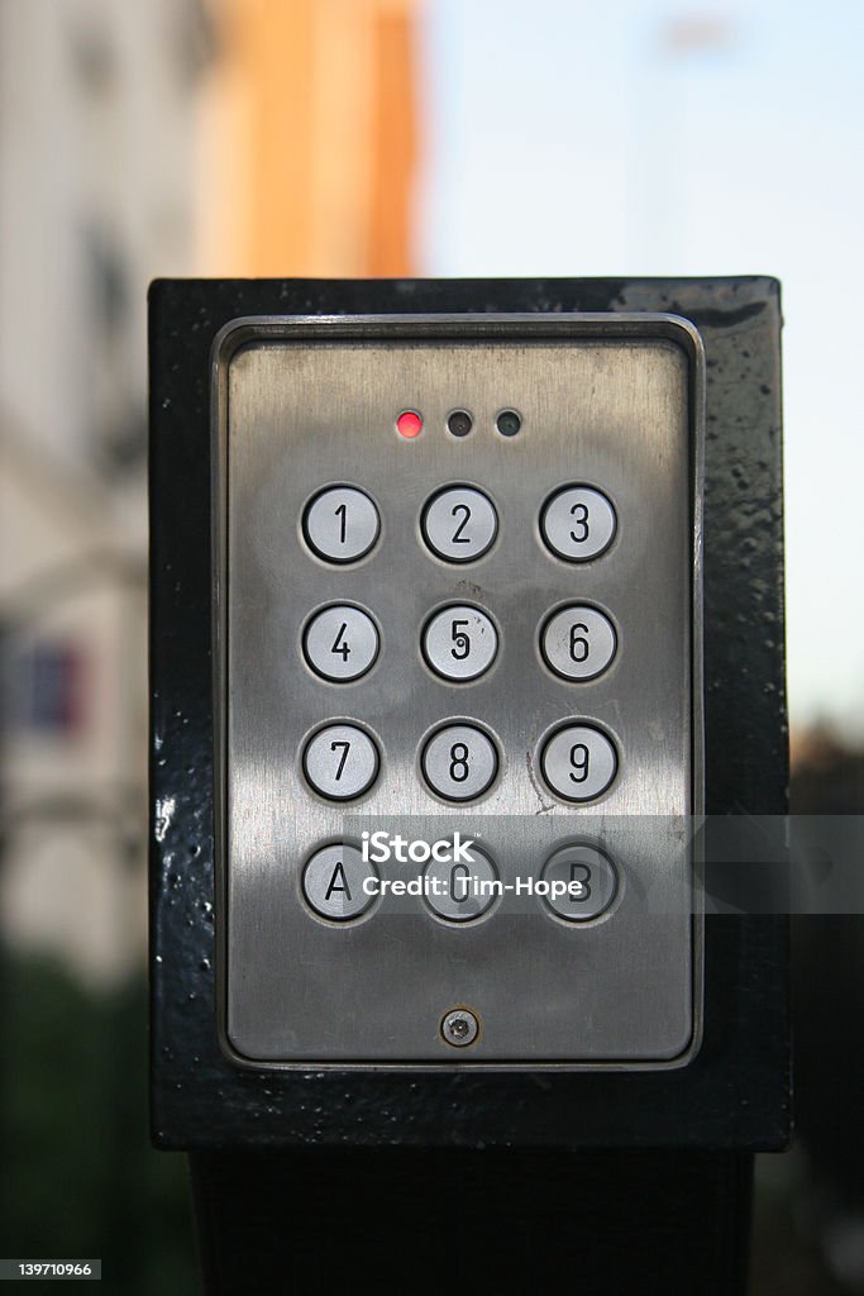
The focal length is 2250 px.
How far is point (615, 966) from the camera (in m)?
0.366
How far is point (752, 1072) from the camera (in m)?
0.367
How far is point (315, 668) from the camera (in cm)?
36.8
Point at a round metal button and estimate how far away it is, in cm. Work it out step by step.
Pixel: (338, 882)
Edge pixels: (333, 844), (343, 922)
Size in pixels = sqrt((343 - 333)^2 + (922 - 844)^2) = 79 px
Real size: about 1.3 cm
Distance = focal length * real size / size in pixels = 2250 * 1.3 / 79 = 37.0 cm
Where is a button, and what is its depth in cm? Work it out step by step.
Pixel: (578, 762)
Edge pixels: (566, 724), (590, 800)
Size in pixels = sqrt((590 - 566)^2 + (800 - 724)^2) = 80 px
Real size: about 1.3 cm
Distance = focal length * real size / size in pixels = 2250 * 1.3 / 80 = 36.6 cm
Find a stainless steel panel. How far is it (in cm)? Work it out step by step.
Pixel: (639, 700)
Edge pixels: (457, 1063), (463, 317)
Size in pixels = sqrt((463 - 457)^2 + (1063 - 317)^2) = 746 px
Real size: about 12.2 cm
Distance = focal length * real size / size in pixels = 2250 * 12.2 / 746 = 36.8 cm
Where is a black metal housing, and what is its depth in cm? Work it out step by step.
Pixel: (734, 757)
Edge pixels: (462, 1146), (493, 284)
Size in pixels = sqrt((493 - 462)^2 + (1146 - 284)^2) = 863 px
Real size: about 14.1 cm
Distance = focal length * real size / size in pixels = 2250 * 14.1 / 863 = 36.8 cm
